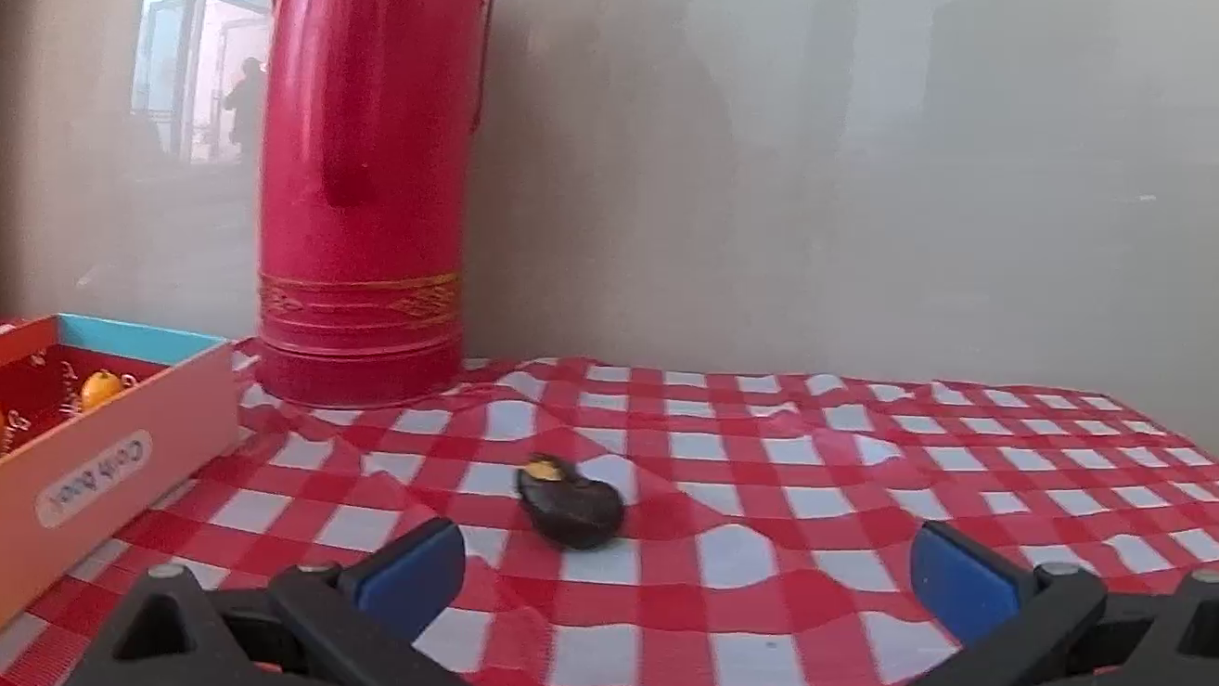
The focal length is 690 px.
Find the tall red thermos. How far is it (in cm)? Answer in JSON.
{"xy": [369, 142], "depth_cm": 34.7}
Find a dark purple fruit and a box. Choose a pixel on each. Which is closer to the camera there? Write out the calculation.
Dark purple fruit: at (573, 504), depth ≈ 27.3 cm
Box: at (105, 467), depth ≈ 20.8 cm
Compare the depths: 20.8 < 27.3
Closer to the camera: box
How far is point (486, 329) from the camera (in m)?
0.537
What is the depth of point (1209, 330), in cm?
60.3
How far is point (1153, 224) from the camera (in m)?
0.566
